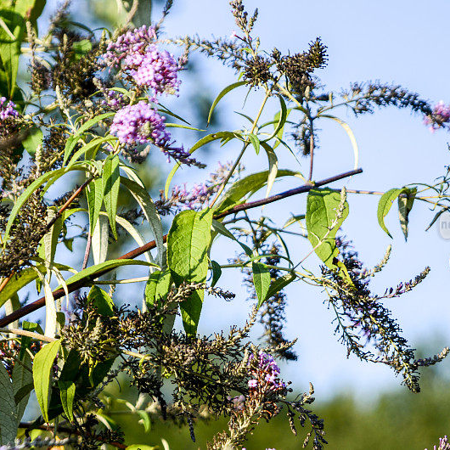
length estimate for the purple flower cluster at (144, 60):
6.5 centimetres
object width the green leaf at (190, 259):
3.3 centimetres
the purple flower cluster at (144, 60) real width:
4.4 centimetres
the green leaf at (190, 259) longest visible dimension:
10.2 centimetres
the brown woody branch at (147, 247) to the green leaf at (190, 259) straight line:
6.6 centimetres
